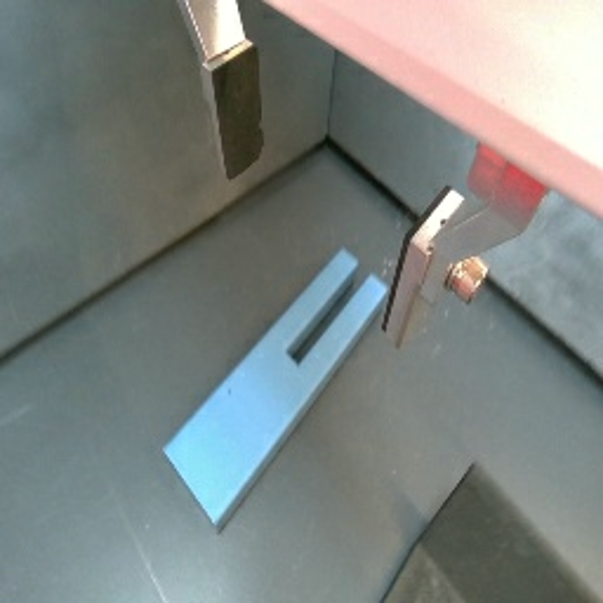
Tell me the distance from the camera to pixel (67, 375). Answer: 21.3 centimeters
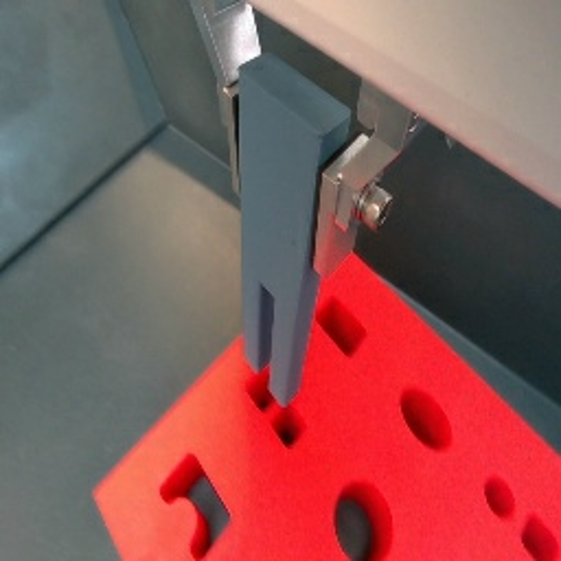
Tell me the distance from the camera to pixel (391, 537). Answer: 20.3 centimeters
